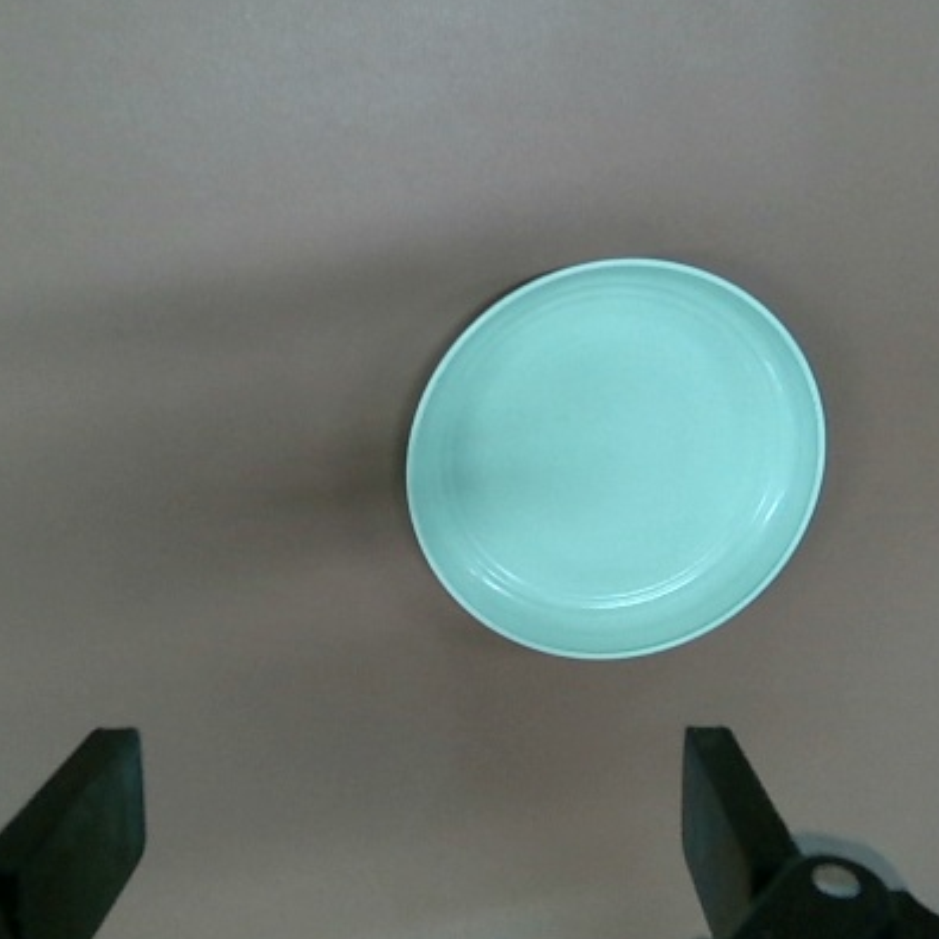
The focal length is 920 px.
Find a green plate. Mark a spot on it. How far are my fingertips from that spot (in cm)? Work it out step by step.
Where the fingertips would meet: at (415, 748), depth ≈ 16.4 cm
Green plate: at (616, 448), depth ≈ 44.6 cm
Forward = object depth − fingertip depth = 44.6 − 16.4 = 28.2 cm
Right of the fingertips ≈ 8.0 cm
Down from the fingertips ≈ -3.9 cm
Distance = √(forward² + right² + down²) = √(28.2² + 8.0² + (-3.9)²) = 29.6 cm
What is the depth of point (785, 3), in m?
0.401
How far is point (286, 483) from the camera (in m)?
0.439
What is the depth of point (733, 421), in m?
0.446
